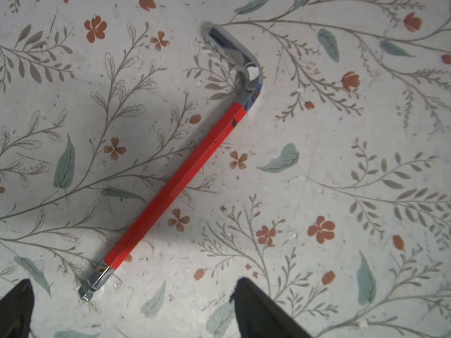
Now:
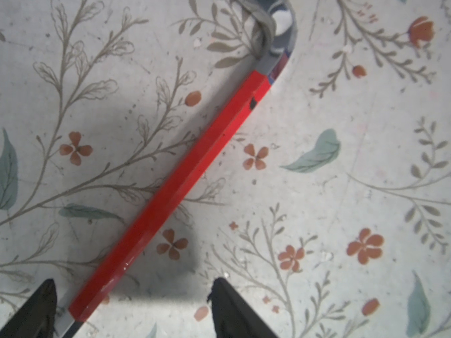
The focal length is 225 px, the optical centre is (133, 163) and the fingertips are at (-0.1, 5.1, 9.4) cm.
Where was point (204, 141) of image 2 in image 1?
[202, 146]
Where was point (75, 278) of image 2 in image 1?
[108, 241]
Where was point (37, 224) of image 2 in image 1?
[84, 200]
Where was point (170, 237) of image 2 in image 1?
[177, 214]
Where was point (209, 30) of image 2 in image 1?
[206, 75]
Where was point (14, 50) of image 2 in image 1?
[79, 83]
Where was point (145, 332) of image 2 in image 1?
[157, 286]
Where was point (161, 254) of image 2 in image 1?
[170, 226]
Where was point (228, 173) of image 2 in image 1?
[219, 170]
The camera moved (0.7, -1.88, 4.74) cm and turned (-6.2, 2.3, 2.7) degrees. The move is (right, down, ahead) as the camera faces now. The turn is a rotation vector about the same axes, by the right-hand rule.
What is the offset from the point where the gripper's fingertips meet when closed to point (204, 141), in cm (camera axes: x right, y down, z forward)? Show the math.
Match in image 1: (202, 146)
Lens distortion: small
Corrected for the turn = (202, 146) rotated by (6.2, -2.3, -2.7) degrees = (192, 119)
Parallax in y = 119 - 141 = -22 px
Pixels from centre = 119 - 163 = -44 px
Depth = (focal length * move down - pixels from centre * move ahead) / parallax = (225 * (-1.88) - (-44) * 4.74) / (-22) = (-423 - (-208.56)) / (-22) = -214.44 / (-22) = 9.7 cm
Right of the camera = (x - centre x) * depth / focal length = (204 - 133) * 9.7 / 225 = 3.1 cm
Down from the camera = (y - centre y) * depth / focal length = (141 - 163) * 9.7 / 225 = -0.9 cm
Offset = (right, down, depth) - fingertips = (3.1, -0.9, 9.7) - (-0.1, 5.1, 9.4) = (3.2, -6.0, 0.3) cm
Would the fingertips close on that exact spot? no
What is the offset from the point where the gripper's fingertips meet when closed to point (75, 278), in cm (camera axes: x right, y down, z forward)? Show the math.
Match in image 1: (108, 241)
Lens distortion: small
Corrected for the turn = (108, 241) rotated by (6.2, -2.3, -2.7) degrees = (103, 216)
Parallax in y = 216 - 278 = -62 px
Pixels from centre = 216 - 163 = 53 px
Depth = (focal length * move down - pixels from centre * move ahead) / parallax = (225 * (-1.88) - 53 * 4.74) / (-62) = (-423 - 251.22) / (-62) = -674.22 / (-62) = 10.9 cm
Right of the camera: about -2.8 cm
Down from the camera: about 5.2 cm
Offset = (right, down, depth) - fingertips = (-2.8, 5.2, 10.9) - (-0.1, 5.1, 9.4) = (-2.7, 0.1, 1.5) cm
Would the fingertips close on that exact spot? maybe
